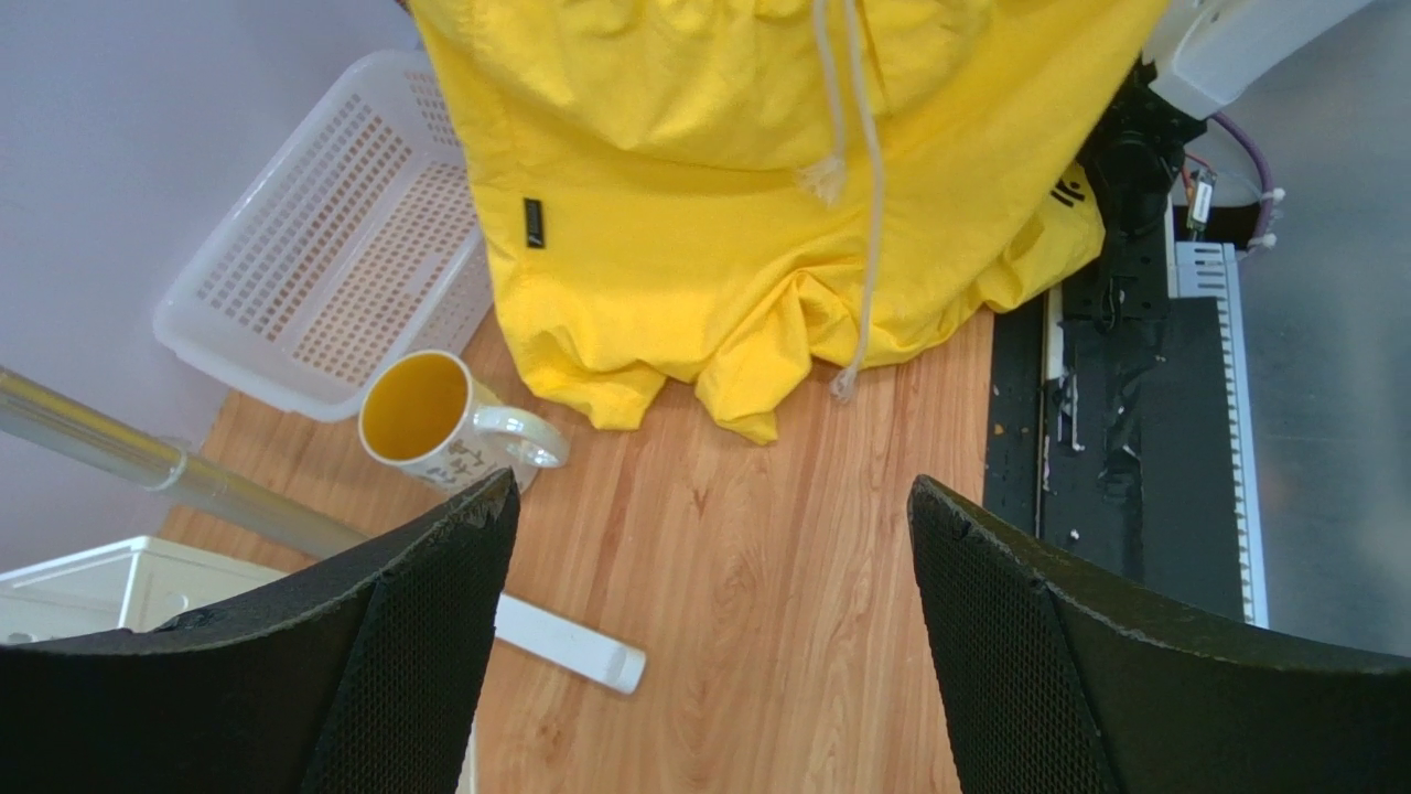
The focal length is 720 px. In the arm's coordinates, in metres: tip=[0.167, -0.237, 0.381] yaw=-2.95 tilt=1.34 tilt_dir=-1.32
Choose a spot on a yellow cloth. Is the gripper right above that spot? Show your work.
Yellow cloth: pixel (639, 106)
Spot straight below the gripper: (850, 676)
Error right in the image ≈ -0.081 m
Error up in the image ≈ 0.286 m
Image right, in the arm's axes = (cos(yaw), sin(yaw)) = (cos(-2.95), sin(-2.95)) = (-0.982, -0.190)
Image up, in the arm's axes = (-sin(yaw), cos(yaw)) = (0.190, -0.982)
Move = error right × image right + error up × image up = -0.081 × (-0.982, -0.190) + 0.286 × (0.190, -0.982) = (0.134, -0.265) m
New position = tip + move = (0.167, -0.237) + (0.134, -0.265) = (0.301, -0.502) m
Length of the move = √(0.134² + (-0.265)²) = 0.297 m
Lined up (within 0.02 m)? 0.297 ≥ 0.02, so no
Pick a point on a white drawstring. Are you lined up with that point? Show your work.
White drawstring: pixel (844, 384)
Spot straight below the gripper: (850, 676)
Error right in the image ≈ 0.011 m
Error up in the image ≈ 0.206 m
Image right, in the arm's axes = (cos(yaw), sin(yaw)) = (cos(-2.95), sin(-2.95)) = (-0.982, -0.190)
Image up, in the arm's axes = (-sin(yaw), cos(yaw)) = (0.190, -0.982)
Move = error right × image right + error up × image up = 0.011 × (-0.982, -0.190) + 0.206 × (0.190, -0.982) = (0.028, -0.204) m
New position = tip + move = (0.167, -0.237) + (0.028, -0.204) = (0.195, -0.441) m
Length of the move = √(0.028² + (-0.204)²) = 0.206 m
Lined up (within 0.02 m)? 0.206 ≥ 0.02, so no
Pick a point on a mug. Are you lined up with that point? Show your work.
Mug: pixel (497, 437)
Spot straight below the gripper: (850, 676)
Error right in the image ≈ -0.234 m
Error up in the image ≈ 0.156 m
Image right, in the arm's axes = (cos(yaw), sin(yaw)) = (cos(-2.95), sin(-2.95)) = (-0.982, -0.190)
Image up, in the arm's axes = (-sin(yaw), cos(yaw)) = (0.190, -0.982)
Move = error right × image right + error up × image up = -0.234 × (-0.982, -0.190) + 0.156 × (0.190, -0.982) = (0.259, -0.109) m
New position = tip + move = (0.167, -0.237) + (0.259, -0.109) = (0.426, -0.346) m
Length of the move = √(0.259² + (-0.109)²) = 0.281 m
Lined up (within 0.02 m)? 0.281 ≥ 0.02, so no
